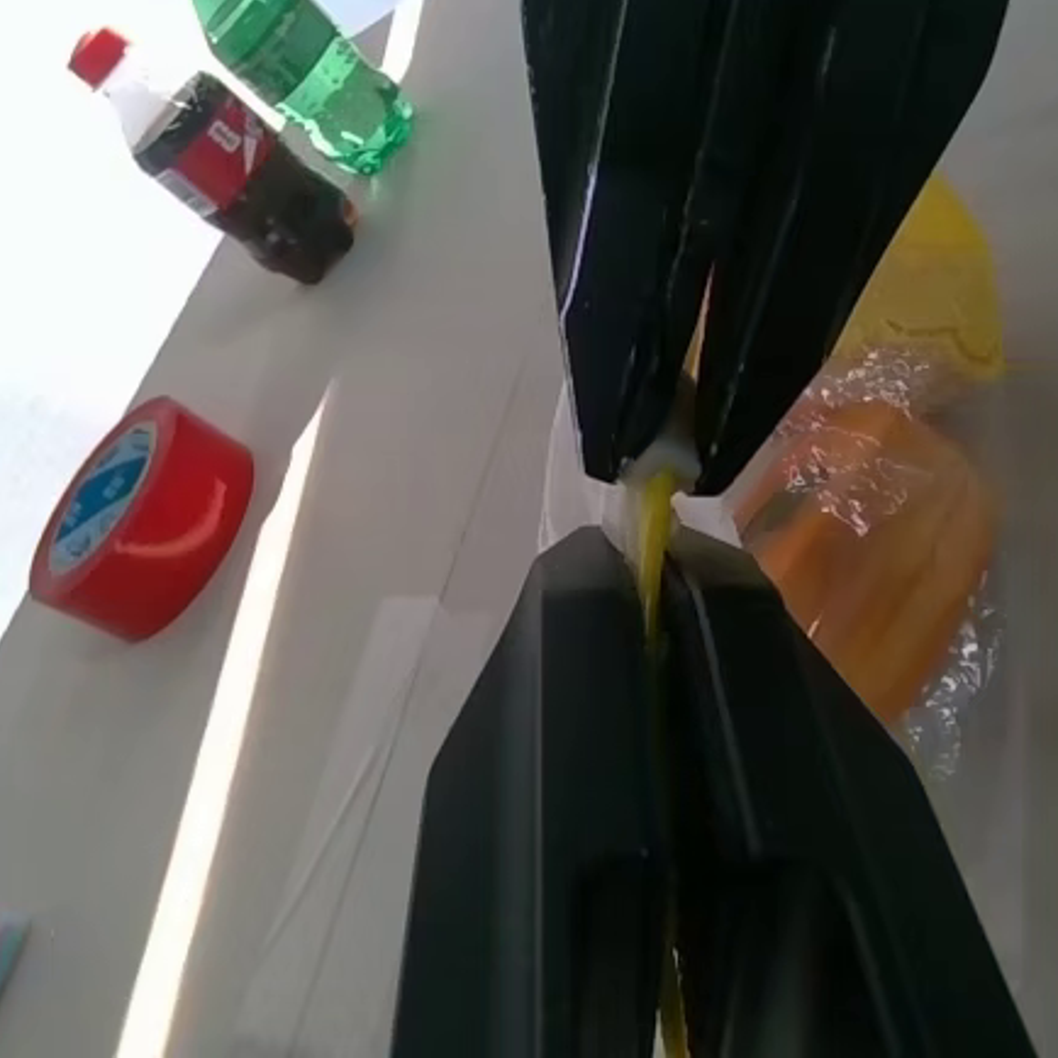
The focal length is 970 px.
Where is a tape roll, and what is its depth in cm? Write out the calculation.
Position in the image: (140, 532)
Edges: (84, 621), (208, 422)
Span in pixels = √((208 − 84)² + (621 − 422)²) = 234 px
Physical span ≈ 10.8 cm
Depth = focal length × physical span / span in pixels = 970 × 10.8 / 234 = 44.8 cm
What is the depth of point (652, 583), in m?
0.08
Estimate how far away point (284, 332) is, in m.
0.54
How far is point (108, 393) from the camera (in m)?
0.85
